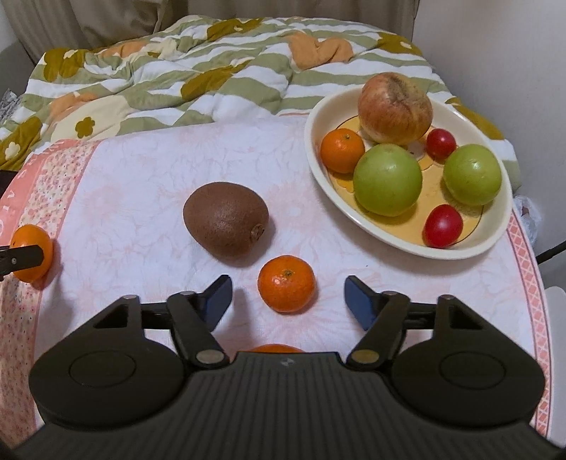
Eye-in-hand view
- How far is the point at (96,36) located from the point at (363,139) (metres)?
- Around 1.442m, point to point.
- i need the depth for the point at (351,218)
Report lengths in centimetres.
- The camera is 16.5cm from the point at (351,218).
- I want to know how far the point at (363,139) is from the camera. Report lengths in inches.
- It's 9.6in away.
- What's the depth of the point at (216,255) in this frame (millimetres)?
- Maybe 177mm.
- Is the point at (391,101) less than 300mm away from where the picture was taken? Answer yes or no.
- yes
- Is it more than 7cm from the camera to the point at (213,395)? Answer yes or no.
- no
